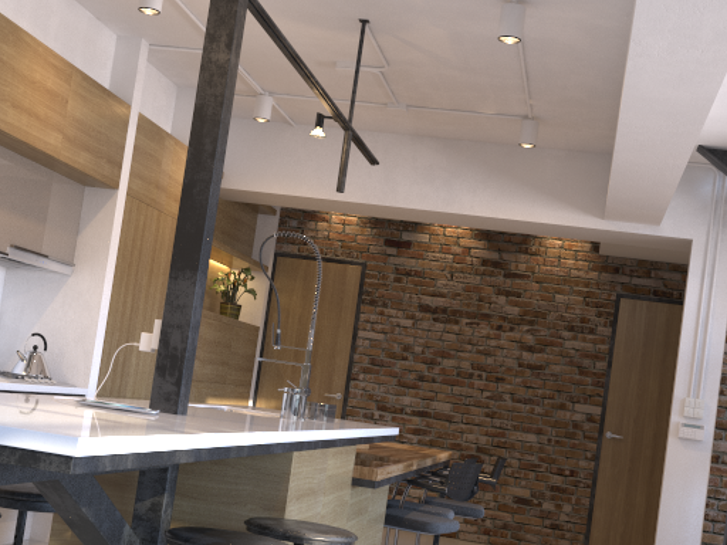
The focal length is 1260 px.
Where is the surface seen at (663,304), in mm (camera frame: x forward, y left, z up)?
(10050, -2369, -254)

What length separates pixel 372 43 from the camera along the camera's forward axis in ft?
21.4

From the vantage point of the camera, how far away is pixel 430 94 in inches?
296

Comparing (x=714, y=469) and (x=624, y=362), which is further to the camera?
(x=624, y=362)

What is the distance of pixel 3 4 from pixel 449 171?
12.2 ft

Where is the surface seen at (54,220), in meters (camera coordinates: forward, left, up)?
(6.70, 1.66, 0.28)

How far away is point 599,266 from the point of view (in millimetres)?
10178

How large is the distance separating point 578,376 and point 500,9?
4.91 metres

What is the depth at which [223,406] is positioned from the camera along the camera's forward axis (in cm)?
586

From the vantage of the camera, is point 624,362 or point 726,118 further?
point 624,362

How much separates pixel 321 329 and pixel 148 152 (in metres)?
3.41

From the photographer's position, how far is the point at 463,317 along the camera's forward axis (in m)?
10.3

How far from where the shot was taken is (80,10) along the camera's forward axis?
21.7ft

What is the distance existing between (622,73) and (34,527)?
3988 millimetres

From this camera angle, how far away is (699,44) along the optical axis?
175 inches

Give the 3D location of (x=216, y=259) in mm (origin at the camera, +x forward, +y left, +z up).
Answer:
(9893, 1160, 106)

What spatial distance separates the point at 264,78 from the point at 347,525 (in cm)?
331

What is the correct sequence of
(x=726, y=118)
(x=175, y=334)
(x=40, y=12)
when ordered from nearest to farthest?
(x=175, y=334) < (x=40, y=12) < (x=726, y=118)

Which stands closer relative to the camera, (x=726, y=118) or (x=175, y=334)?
(x=175, y=334)

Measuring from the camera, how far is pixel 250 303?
10.5 meters

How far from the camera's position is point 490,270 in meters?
10.3

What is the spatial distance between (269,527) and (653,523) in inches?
265

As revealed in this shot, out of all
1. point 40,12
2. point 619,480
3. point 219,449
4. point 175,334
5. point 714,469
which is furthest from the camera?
point 619,480
